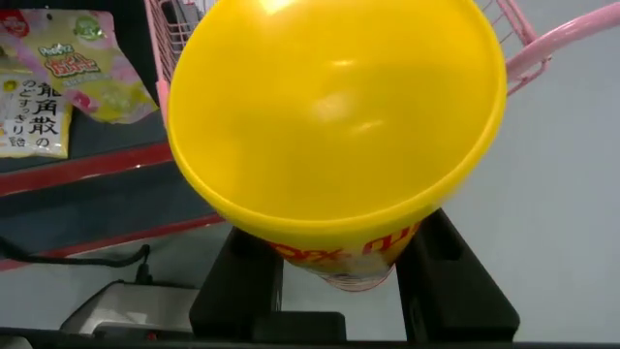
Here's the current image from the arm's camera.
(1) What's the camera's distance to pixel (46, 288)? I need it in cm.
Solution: 97.0
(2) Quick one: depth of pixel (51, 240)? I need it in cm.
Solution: 91.6
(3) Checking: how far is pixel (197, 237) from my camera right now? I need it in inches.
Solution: 40.2
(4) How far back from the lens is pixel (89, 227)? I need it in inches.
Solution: 36.7
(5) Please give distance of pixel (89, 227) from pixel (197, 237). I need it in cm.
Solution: 30.3
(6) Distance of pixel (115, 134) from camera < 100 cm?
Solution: yes
